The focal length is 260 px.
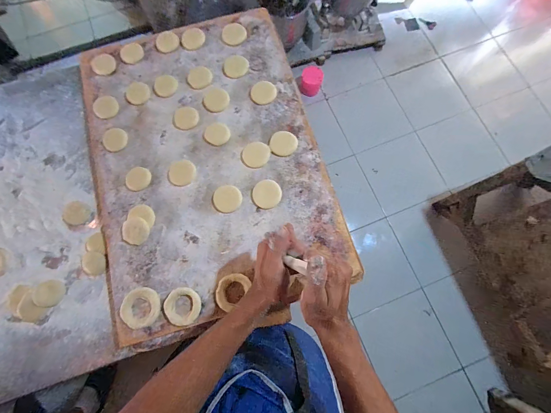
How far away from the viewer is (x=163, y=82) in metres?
0.544

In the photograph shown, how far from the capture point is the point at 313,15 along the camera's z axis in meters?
1.549

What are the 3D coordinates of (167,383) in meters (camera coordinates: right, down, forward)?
(-0.132, 0.216, 0.317)

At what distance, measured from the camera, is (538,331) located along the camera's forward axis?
1.147 metres

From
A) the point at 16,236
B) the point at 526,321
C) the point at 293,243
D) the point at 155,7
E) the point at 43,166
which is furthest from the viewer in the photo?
the point at 155,7

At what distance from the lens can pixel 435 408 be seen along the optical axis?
1143mm

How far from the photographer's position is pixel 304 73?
152.6 cm

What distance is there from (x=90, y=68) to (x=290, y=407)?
738 millimetres

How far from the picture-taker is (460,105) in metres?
1.642

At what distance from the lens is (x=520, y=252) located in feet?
4.181

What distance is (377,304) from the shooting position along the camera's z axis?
1.333 metres

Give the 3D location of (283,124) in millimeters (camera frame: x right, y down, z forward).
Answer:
(15, -164, 515)

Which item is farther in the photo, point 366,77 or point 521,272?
point 366,77

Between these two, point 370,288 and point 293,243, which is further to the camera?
point 370,288

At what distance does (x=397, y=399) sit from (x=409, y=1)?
8.158 feet

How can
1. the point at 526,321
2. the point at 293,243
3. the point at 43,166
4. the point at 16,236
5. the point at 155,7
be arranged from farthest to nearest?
the point at 155,7 > the point at 526,321 > the point at 43,166 > the point at 16,236 > the point at 293,243

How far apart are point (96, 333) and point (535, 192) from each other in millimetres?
1863

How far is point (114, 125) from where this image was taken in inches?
20.58

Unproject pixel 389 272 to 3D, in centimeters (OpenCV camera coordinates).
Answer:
(59.7, 35.0, 136.6)

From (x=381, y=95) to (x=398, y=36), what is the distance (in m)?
0.553

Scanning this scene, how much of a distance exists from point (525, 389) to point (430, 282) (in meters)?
0.554

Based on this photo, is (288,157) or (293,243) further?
(288,157)

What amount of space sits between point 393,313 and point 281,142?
1.202m
